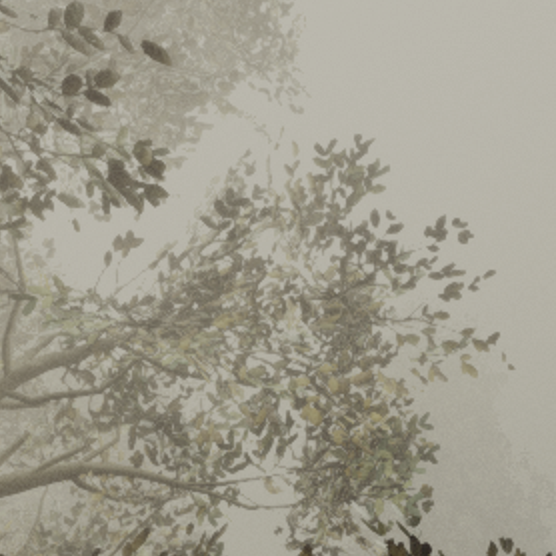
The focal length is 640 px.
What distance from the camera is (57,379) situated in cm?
2506

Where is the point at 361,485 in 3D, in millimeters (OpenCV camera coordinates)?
(982, 2385, 7266)

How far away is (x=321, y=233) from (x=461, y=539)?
28.3m

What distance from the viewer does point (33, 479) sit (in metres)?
6.39

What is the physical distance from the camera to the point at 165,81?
9608 millimetres

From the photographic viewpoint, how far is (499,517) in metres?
32.0

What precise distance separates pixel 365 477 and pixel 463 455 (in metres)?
32.2

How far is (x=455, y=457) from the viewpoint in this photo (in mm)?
34382

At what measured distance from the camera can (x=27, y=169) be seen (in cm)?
469

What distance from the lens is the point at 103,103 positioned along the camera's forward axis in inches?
158

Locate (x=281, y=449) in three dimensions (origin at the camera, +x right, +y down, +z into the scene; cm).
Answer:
(6, 181, 674)

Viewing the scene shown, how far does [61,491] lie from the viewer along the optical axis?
24.3 m

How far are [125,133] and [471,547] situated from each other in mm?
32247

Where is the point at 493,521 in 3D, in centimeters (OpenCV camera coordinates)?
(1070, 1201, 3072)
